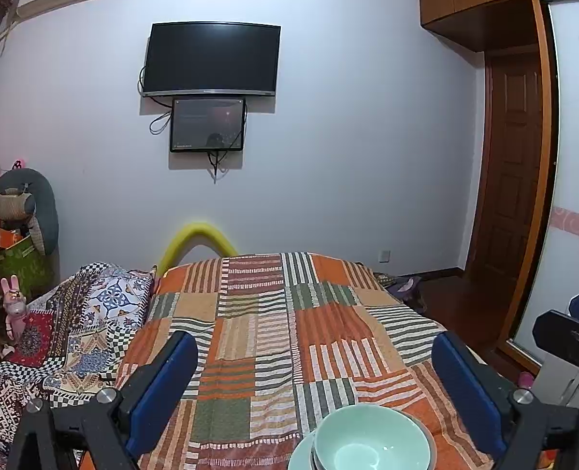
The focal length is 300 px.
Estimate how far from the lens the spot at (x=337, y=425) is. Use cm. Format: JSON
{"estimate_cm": 31.4}
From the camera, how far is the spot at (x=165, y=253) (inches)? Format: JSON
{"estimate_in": 62.8}
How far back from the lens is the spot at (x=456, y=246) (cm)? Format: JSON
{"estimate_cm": 226.7}
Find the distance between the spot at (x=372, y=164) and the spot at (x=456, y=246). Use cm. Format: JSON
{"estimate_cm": 114.2}
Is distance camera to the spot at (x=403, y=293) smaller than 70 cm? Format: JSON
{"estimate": false}
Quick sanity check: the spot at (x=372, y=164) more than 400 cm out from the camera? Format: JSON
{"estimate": false}
